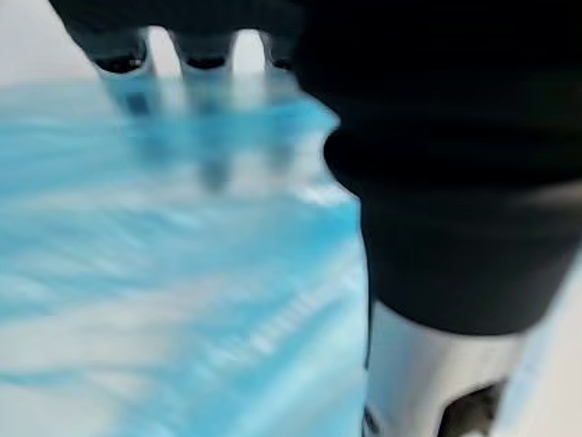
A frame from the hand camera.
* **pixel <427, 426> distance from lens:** 86 millimetres
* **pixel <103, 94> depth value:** 130 millimetres
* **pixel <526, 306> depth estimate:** 64 millimetres
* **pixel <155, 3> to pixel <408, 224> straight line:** 61 millimetres
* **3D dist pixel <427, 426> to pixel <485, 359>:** 24 millimetres
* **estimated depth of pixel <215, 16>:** 80 millimetres
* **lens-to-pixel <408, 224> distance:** 61 millimetres
